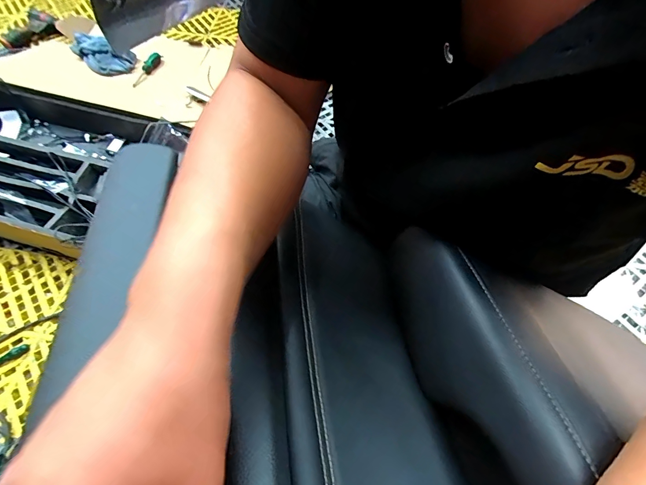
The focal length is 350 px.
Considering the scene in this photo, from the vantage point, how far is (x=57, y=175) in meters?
0.929

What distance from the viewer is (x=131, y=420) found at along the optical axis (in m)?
0.143

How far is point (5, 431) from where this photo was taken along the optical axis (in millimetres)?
738

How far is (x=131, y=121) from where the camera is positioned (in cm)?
105.3

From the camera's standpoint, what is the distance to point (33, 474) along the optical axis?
5.35 inches

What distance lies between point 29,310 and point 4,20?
1.474 metres

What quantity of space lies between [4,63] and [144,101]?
45.1 cm

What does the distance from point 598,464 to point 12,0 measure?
2529 mm

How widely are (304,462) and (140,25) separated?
3.252 feet

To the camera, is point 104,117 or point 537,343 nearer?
point 537,343

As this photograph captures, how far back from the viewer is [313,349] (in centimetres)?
28.2

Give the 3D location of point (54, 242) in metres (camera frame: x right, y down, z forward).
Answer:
(-0.658, 0.003, 0.882)

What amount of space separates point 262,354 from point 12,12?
2.204m

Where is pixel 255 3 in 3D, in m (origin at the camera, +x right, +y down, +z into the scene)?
(-0.050, -0.177, 0.266)

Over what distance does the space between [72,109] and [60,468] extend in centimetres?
116.3

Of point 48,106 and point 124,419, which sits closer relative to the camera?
point 124,419

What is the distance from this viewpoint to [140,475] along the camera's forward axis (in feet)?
0.456

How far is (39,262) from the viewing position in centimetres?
93.7

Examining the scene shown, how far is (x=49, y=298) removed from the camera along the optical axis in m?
0.881

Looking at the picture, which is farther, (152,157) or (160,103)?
(160,103)

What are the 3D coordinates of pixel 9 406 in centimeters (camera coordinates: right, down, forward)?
(-67.3, 35.6, 76.6)

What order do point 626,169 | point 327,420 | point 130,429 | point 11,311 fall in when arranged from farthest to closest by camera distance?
point 11,311, point 327,420, point 626,169, point 130,429

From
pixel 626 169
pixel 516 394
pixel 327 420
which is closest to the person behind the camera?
pixel 626 169
